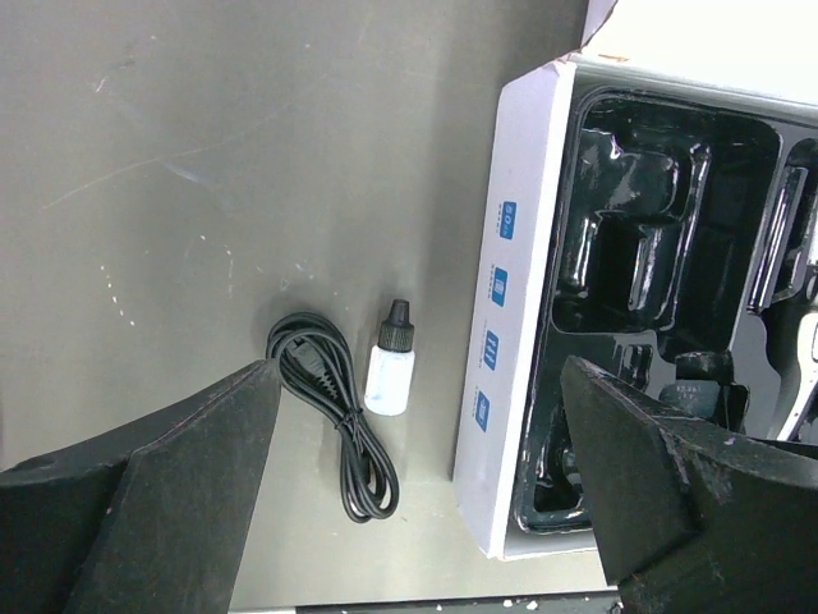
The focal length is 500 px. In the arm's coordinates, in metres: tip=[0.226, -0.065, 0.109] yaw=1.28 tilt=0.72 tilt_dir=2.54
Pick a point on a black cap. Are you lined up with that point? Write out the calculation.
Black cap: pixel (396, 335)
Going straight down, the gripper lands at: (369, 310)
Error right in the image ≈ 0.010 m
Error up in the image ≈ -0.009 m
Image right, in the arm's axes = (cos(yaw), sin(yaw)) = (cos(1.28), sin(1.28)) = (0.287, 0.958)
Image up, in the arm's axes = (-sin(yaw), cos(yaw)) = (-0.958, 0.287)
Move = error right * image right + error up * image up = 0.010 * (0.287, 0.958) + (-0.009) * (-0.958, 0.287) = (0.011, 0.007) m
New position = tip + move = (0.226, -0.065) + (0.011, 0.007) = (0.237, -0.058) m
Distance to move = sqrt(0.011^2 + 0.007^2) = 0.013 m
Lined up (within 0.02 m)? 0.013 < 0.02, so yes
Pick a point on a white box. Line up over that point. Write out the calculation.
White box: pixel (745, 54)
Going straight down, the gripper lands at: (369, 310)
Error right in the image ≈ 0.135 m
Error up in the image ≈ 0.105 m
Image right, in the arm's axes = (cos(yaw), sin(yaw)) = (cos(1.28), sin(1.28)) = (0.287, 0.958)
Image up, in the arm's axes = (-sin(yaw), cos(yaw)) = (-0.958, 0.287)
Move = error right * image right + error up * image up = 0.135 * (0.287, 0.958) + 0.105 * (-0.958, 0.287) = (-0.062, 0.159) m
New position = tip + move = (0.226, -0.065) + (-0.062, 0.159) = (0.164, 0.094) m
Distance to move = sqrt((-0.062)^2 + 0.159^2) = 0.171 m
Already lined up (within 0.02 m)? 0.171 >= 0.02, so no
